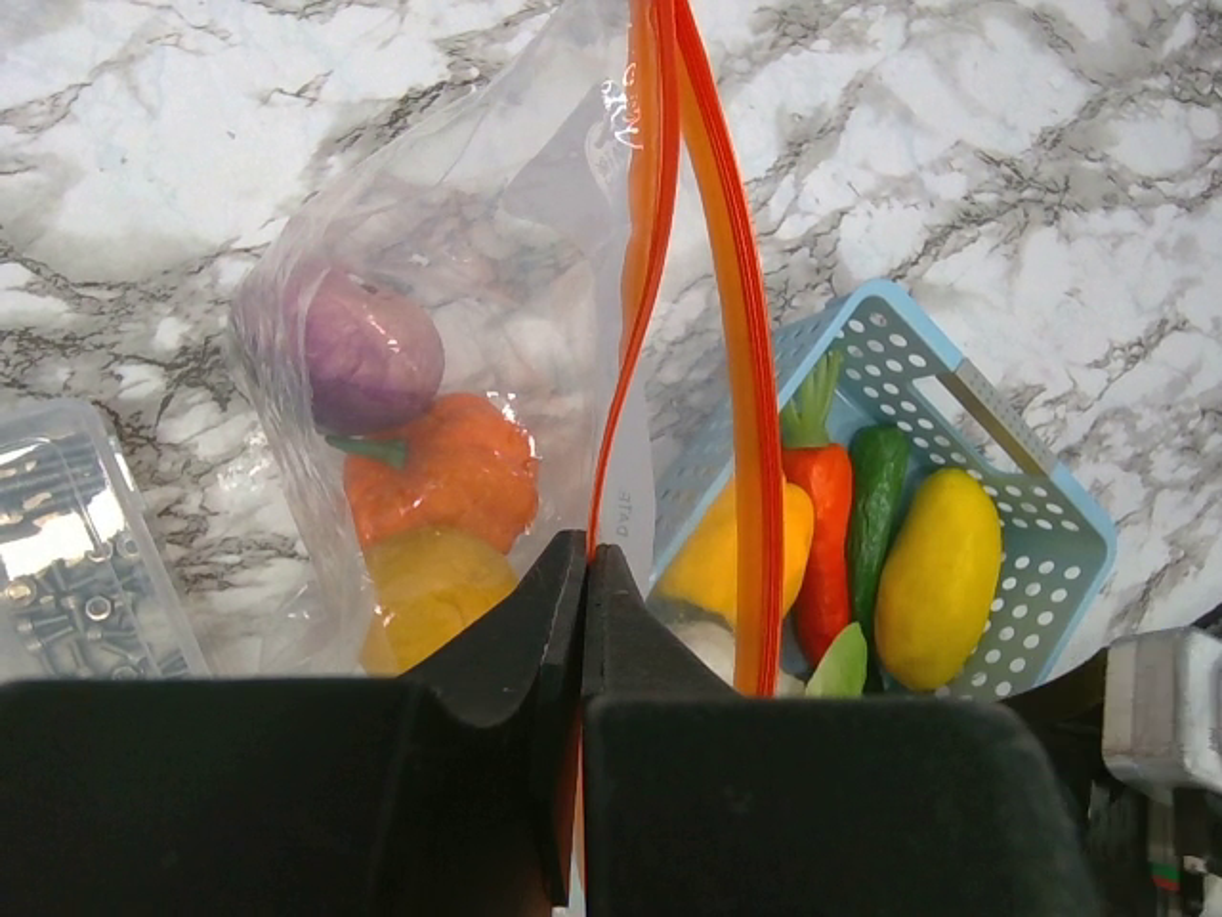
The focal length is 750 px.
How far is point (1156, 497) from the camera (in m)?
0.517
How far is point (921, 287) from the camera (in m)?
0.447
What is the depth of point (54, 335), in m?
0.306
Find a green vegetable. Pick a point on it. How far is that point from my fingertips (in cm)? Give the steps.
Where the fingertips would meet: pixel (583, 562), depth ≈ 14.9 cm
Green vegetable: pixel (881, 447), depth ≈ 40.8 cm
Ahead = object depth - fingertip depth = 40.8 - 14.9 = 25.9 cm
Right of the fingertips ≈ 15.1 cm
Down from the fingertips ≈ -2.9 cm
Total distance = sqrt(ahead^2 + right^2 + down^2) = sqrt(25.9^2 + 15.1^2 + (-2.9)^2) = 30.1 cm
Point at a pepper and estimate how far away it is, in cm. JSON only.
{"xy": [816, 463], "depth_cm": 38.1}
